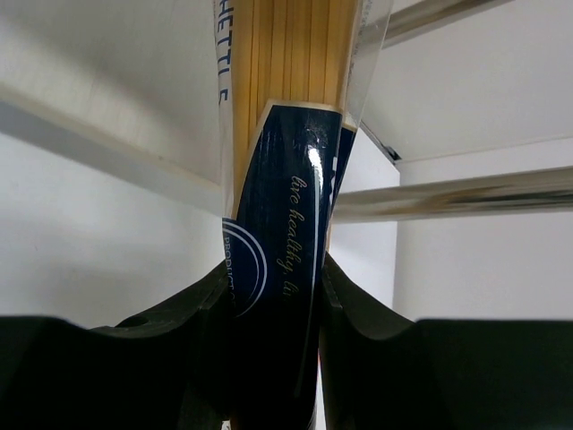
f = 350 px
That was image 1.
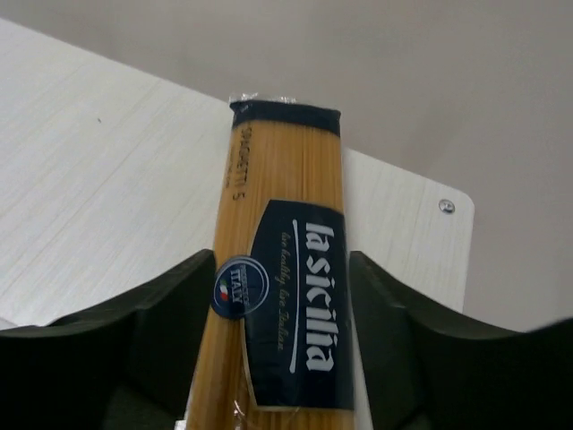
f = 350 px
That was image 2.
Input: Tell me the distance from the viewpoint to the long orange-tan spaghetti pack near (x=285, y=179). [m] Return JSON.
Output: {"estimate_m": 0.202}
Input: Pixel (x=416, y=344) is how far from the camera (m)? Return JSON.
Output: {"estimate_m": 0.067}
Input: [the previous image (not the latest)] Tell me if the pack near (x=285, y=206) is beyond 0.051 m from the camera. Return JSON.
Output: {"estimate": true}
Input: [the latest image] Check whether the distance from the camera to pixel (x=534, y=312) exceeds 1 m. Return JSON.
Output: {"estimate": false}
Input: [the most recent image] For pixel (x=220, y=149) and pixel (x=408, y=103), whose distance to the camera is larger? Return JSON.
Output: {"estimate": "pixel (x=408, y=103)"}
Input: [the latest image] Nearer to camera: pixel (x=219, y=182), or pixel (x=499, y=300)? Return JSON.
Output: {"estimate": "pixel (x=219, y=182)"}
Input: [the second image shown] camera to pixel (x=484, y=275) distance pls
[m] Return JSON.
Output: {"estimate_m": 0.424}
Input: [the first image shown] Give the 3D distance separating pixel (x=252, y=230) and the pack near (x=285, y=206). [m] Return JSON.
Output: {"estimate_m": 0.011}
